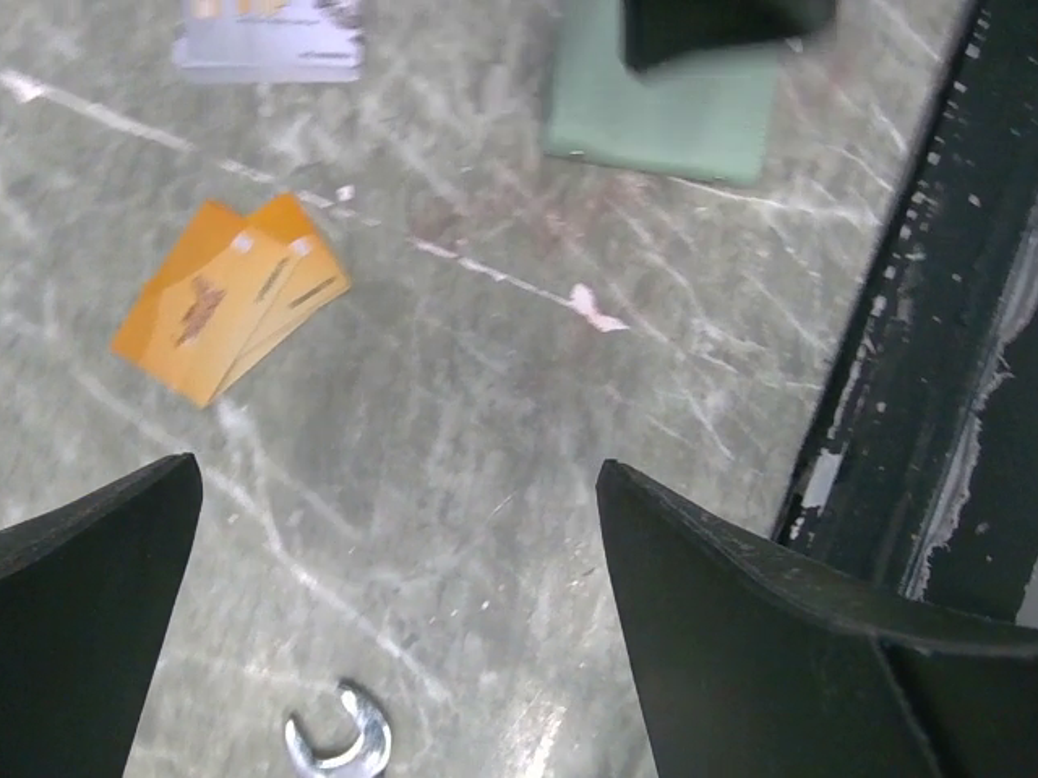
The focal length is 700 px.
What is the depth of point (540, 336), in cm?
34.1
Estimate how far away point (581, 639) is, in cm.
33.5
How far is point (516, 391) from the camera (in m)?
0.340
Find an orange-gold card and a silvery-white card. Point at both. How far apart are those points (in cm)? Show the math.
Orange-gold card: at (210, 295), depth ~ 33.2 cm
Silvery-white card: at (271, 41), depth ~ 33.9 cm
Offset in the image plane ~ 12.8 cm
Depth offset = 33.9 - 33.2 = 0.7 cm
Total distance = sqrt(offset in the image plane**2 + depth offset**2) = sqrt(12.8**2 + 0.7**2) = 12.8 cm
